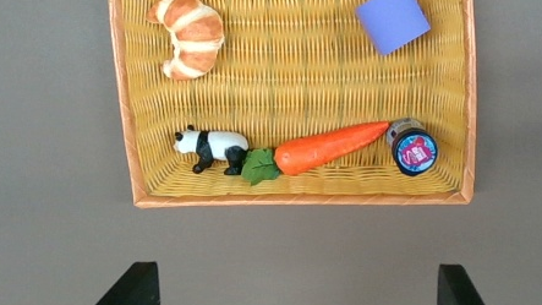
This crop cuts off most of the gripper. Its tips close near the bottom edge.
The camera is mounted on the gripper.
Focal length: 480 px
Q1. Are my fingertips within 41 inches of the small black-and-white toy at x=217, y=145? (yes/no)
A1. yes

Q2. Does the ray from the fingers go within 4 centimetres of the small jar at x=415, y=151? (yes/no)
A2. no

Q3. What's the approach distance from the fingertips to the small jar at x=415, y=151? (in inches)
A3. 13 inches

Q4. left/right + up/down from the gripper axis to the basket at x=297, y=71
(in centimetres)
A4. 3 centimetres left, 8 centimetres up

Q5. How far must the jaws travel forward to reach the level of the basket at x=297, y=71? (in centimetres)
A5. 43 centimetres

